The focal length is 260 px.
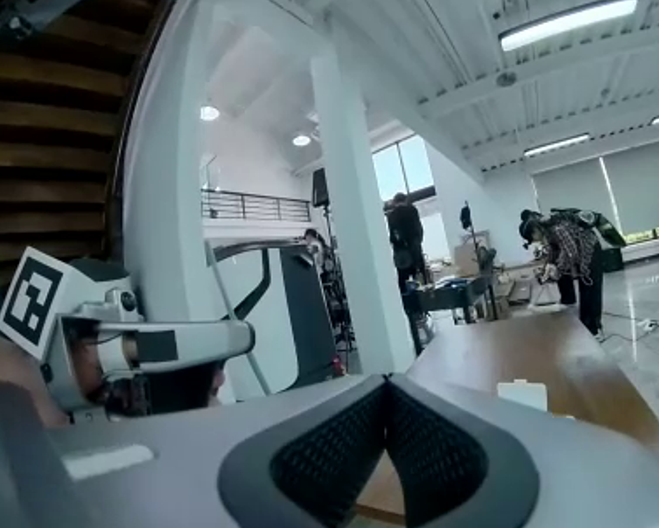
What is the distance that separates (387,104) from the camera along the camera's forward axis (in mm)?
2191

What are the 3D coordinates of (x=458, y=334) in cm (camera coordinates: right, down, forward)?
(53.4, 30.9, 101.0)

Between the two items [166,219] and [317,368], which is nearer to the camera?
[166,219]

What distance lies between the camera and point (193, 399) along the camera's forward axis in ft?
0.576

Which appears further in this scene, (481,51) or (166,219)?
(481,51)

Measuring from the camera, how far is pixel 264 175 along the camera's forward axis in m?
7.691

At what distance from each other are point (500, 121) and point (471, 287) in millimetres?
3047

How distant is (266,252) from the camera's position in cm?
149.8

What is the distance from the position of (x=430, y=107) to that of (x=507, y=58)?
100.5cm

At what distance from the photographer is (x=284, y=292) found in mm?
1515

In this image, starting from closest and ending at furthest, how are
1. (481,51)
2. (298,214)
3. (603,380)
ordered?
1. (603,380)
2. (481,51)
3. (298,214)

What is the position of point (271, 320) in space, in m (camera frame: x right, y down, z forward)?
(-0.314, 0.305, 1.437)

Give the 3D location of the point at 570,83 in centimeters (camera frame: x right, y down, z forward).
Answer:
(282.4, -222.8, 193.7)

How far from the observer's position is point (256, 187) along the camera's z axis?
296.04 inches

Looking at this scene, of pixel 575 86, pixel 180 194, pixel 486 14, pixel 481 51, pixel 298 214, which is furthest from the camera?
pixel 298 214

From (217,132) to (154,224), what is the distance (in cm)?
671.6

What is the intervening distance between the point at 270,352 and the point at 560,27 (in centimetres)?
288.5

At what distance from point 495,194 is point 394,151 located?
3052mm

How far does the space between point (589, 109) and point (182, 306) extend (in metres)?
5.224

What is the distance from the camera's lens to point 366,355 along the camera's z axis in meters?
1.485

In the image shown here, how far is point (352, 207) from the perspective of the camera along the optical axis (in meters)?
1.451

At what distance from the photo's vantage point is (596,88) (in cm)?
188.4

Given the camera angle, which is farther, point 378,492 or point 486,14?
point 486,14
